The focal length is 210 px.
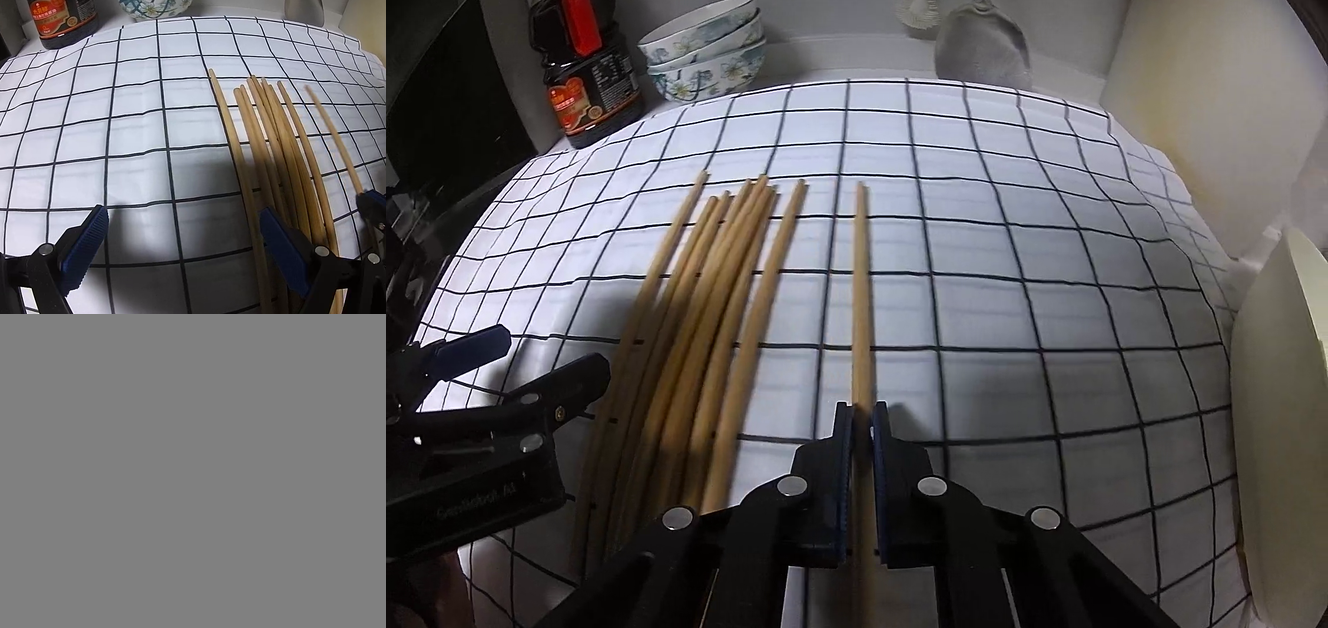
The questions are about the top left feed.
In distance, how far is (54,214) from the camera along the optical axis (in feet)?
0.391

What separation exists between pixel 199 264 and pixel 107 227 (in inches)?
2.31

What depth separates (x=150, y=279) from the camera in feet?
0.345

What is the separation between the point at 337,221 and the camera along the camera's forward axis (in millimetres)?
127

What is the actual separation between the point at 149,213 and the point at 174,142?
0.181 feet

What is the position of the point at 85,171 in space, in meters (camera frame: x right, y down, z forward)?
(-0.079, 0.011, 0.138)

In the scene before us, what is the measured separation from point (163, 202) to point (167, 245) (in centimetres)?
2.8

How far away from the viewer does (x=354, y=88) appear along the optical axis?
0.701ft

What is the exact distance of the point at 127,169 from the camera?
0.141 m

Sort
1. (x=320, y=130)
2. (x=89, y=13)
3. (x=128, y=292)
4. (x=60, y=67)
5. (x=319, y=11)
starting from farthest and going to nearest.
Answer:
(x=319, y=11) > (x=89, y=13) > (x=60, y=67) > (x=320, y=130) > (x=128, y=292)

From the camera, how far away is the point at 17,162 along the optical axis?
13.4 centimetres

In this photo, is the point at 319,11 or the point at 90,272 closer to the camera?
the point at 90,272

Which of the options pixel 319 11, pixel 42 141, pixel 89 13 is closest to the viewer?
pixel 42 141

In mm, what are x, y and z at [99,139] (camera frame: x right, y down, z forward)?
(-74, -13, 152)

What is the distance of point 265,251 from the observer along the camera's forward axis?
0.117 m

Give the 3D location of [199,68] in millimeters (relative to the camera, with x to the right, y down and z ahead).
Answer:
(7, -91, 199)

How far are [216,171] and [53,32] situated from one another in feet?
0.919

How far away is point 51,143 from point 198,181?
0.128m

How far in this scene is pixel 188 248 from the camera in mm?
117

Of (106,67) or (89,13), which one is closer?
(106,67)

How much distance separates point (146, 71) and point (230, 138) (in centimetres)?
11.0

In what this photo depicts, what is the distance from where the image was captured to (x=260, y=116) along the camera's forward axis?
0.559 feet

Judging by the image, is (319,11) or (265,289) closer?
(265,289)
